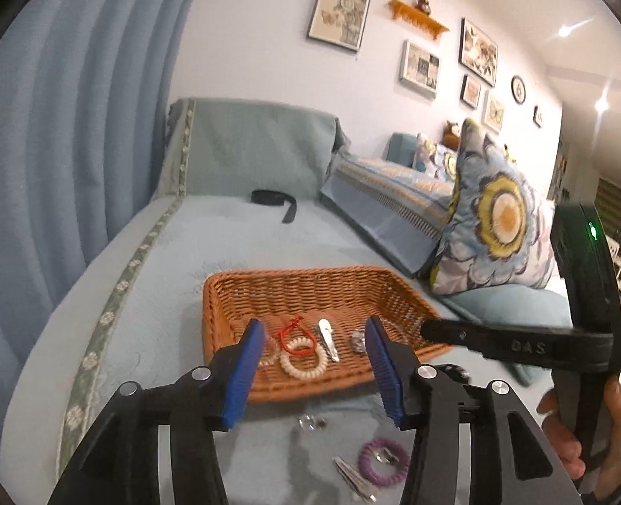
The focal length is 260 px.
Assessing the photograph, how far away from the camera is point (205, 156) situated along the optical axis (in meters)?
0.996

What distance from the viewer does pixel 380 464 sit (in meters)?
0.175

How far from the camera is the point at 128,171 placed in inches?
25.73

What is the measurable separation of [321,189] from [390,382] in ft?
3.759

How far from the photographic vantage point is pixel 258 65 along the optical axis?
40.43 inches

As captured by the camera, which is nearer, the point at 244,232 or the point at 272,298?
the point at 272,298

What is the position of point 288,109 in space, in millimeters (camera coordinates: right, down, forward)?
(-105, -668, 1063)

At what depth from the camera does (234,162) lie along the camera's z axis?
3.417ft

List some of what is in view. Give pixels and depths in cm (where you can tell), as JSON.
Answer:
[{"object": "red cord", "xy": [295, 337]}, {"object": "woven basket", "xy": [316, 285], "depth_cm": 37.7}, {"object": "purple coil band", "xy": [384, 460]}, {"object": "cream coil bracelet", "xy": [303, 358]}, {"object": "light blue sofa cover", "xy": [241, 243], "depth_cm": 58.6}, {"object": "silver clip", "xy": [328, 339], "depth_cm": 30.1}]

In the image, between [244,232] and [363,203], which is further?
[363,203]

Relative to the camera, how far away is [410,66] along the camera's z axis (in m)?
1.183

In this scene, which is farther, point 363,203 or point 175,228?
point 363,203

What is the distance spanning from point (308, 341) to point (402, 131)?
151.3 centimetres

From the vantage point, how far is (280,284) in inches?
14.04

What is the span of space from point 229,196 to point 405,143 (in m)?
1.000

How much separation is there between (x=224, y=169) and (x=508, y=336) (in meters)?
1.124

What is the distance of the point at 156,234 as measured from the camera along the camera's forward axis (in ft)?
1.892

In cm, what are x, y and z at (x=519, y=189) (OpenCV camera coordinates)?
(46.3, -14.6, 41.9)
